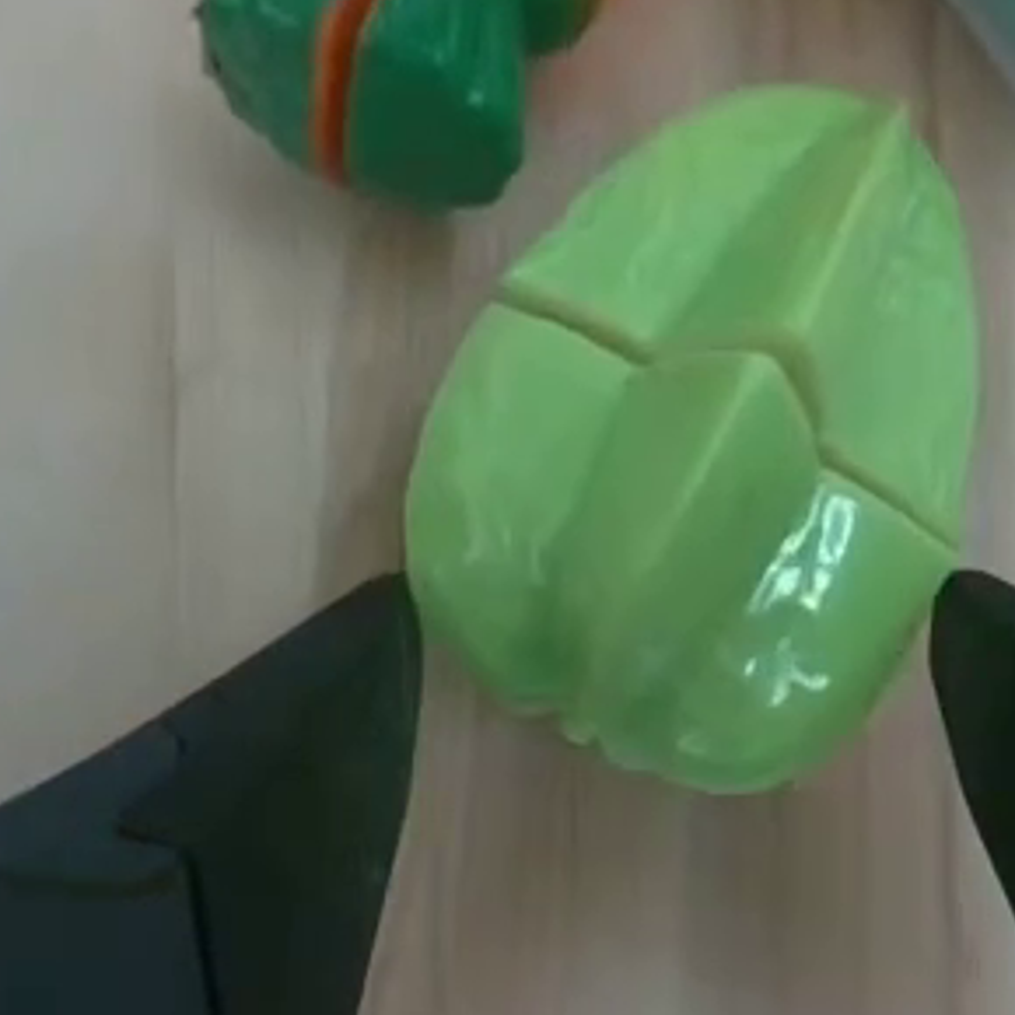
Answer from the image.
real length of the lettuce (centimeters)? Approx. 7.2 centimeters.
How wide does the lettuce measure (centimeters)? Approx. 5.0 centimeters.
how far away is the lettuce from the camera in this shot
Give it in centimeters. Approx. 9.7 centimeters.
